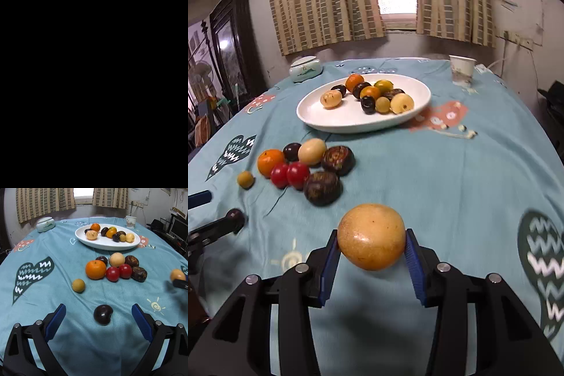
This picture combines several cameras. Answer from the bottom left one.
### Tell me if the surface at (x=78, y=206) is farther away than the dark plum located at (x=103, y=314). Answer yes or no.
Yes.

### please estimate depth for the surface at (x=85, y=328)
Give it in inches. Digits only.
4.9

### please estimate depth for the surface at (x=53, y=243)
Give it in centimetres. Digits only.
30.8

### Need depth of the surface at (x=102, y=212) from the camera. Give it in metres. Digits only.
0.925

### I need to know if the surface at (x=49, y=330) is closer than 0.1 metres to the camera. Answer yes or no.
Yes.

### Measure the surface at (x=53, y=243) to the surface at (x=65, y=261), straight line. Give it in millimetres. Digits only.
150

